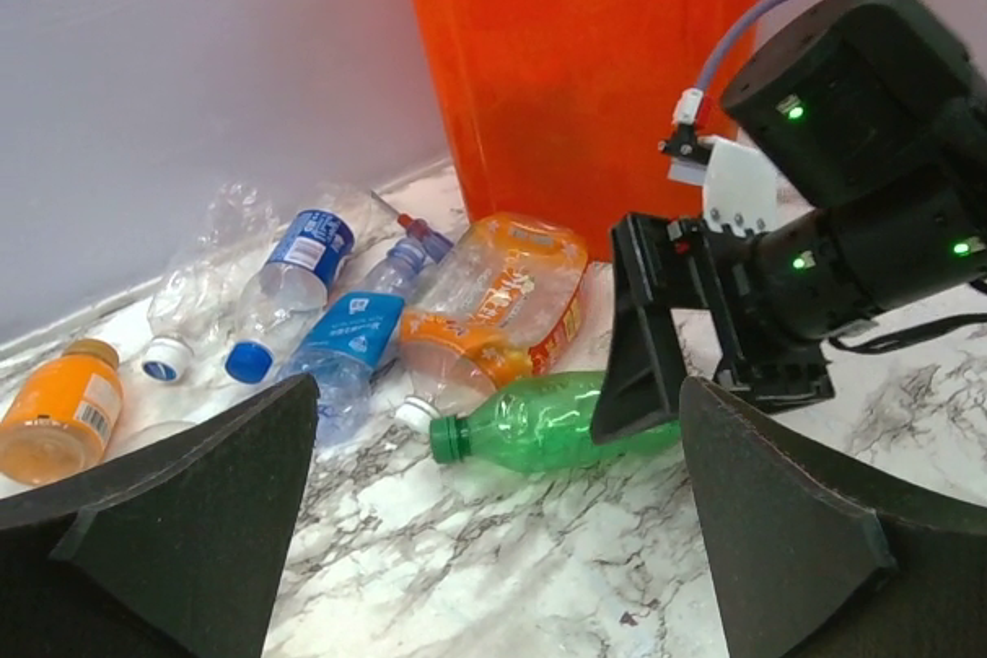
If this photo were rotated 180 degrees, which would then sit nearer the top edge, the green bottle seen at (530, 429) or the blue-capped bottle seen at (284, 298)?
the green bottle
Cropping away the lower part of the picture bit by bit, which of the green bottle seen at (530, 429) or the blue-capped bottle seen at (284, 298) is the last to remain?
the blue-capped bottle
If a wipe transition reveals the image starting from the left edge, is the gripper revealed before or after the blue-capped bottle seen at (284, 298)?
after
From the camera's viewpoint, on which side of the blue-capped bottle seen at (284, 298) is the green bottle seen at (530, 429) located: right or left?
right
